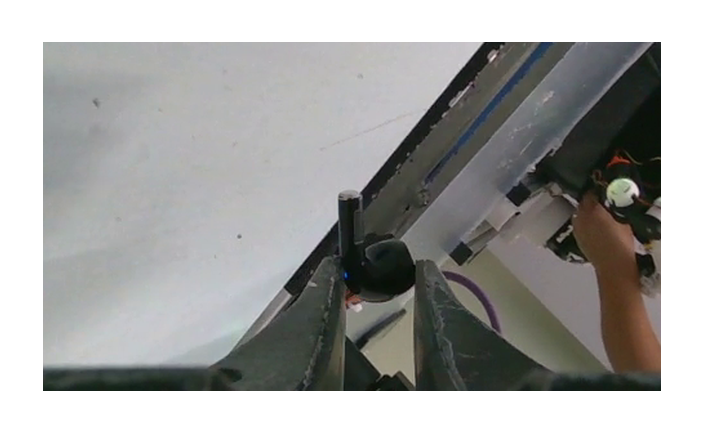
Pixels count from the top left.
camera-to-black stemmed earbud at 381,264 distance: 5.3 inches.
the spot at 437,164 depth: 13.4 inches.
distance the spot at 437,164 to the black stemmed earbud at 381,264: 8.4 inches.
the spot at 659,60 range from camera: 31.6 inches.
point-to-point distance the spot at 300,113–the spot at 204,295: 3.9 inches.
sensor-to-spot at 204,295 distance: 9.2 inches.
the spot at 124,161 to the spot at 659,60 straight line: 34.6 inches.
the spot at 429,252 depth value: 25.7 inches.
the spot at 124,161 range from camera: 5.2 inches.
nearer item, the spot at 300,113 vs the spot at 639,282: The spot at 300,113.
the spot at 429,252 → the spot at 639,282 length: 17.1 inches.
